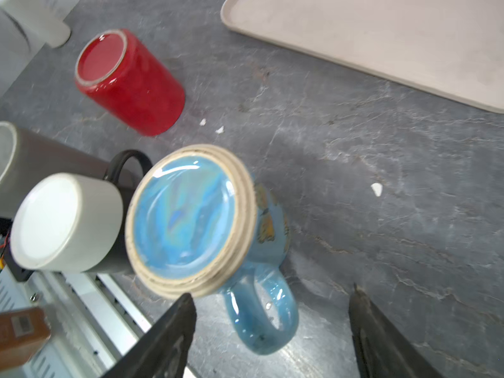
Would tapping the beige tray @ (479,52) from the left move it closer to the middle of the image?
A. yes B. no
B
Is the left half of the image free of the red mug?
A. yes B. no
B
In a list sorted by decreasing x-coordinate, would an object exactly at the image centre come before or after the red mug?
A. before B. after
A
